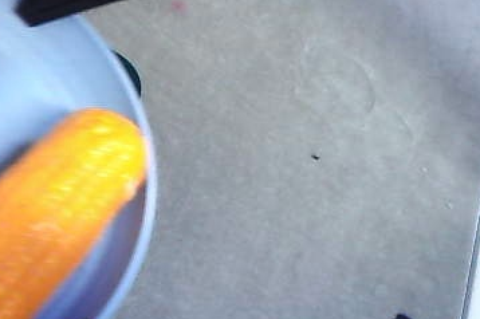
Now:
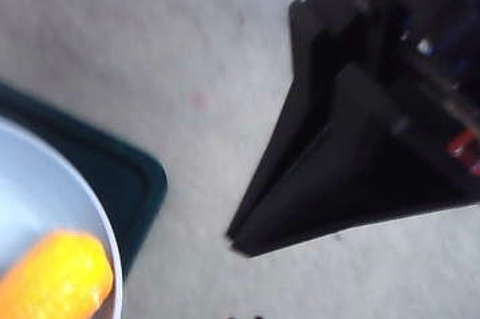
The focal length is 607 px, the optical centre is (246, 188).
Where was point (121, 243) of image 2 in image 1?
hidden
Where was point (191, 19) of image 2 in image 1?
out of view
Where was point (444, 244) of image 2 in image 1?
[420, 170]
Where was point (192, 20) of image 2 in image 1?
out of view
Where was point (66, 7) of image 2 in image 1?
out of view
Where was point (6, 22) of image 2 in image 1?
out of view
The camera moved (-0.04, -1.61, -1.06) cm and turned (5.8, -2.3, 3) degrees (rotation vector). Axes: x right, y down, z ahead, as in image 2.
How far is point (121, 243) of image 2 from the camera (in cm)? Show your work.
In image 1: hidden, so can't triangulate
Depth by eye ≈ 35.4 cm
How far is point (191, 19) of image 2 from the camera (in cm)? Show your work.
In image 1: out of view, so can't triangulate
Depth by eye ≈ 46.0 cm
